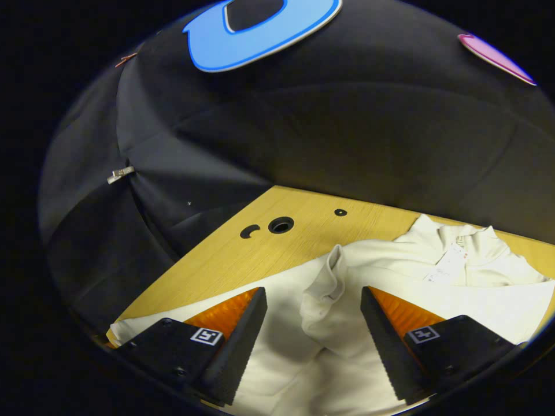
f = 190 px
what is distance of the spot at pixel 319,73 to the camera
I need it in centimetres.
About 17.6 cm.
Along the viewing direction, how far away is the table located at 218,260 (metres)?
About 0.358 m.
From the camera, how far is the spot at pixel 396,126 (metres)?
About 0.187 m.
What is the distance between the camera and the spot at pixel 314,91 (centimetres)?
About 20.5 cm.
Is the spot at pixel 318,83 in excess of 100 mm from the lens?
Yes.
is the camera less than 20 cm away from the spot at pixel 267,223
No.
